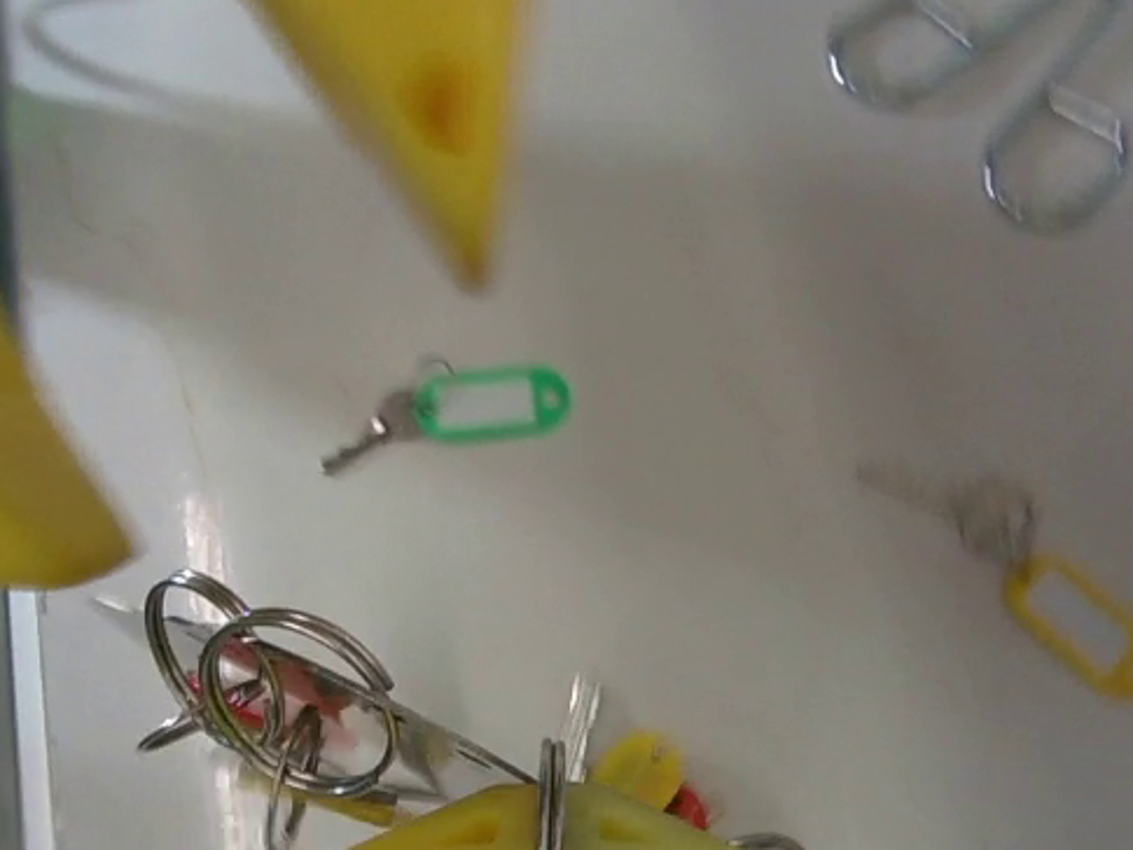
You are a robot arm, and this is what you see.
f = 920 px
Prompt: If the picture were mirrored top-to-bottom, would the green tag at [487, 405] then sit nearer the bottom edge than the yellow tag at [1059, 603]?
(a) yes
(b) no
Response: (a)

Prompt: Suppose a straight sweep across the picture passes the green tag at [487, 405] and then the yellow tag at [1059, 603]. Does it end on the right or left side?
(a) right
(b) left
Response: (a)

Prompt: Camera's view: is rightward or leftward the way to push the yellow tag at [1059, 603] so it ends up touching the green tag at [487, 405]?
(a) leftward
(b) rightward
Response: (a)

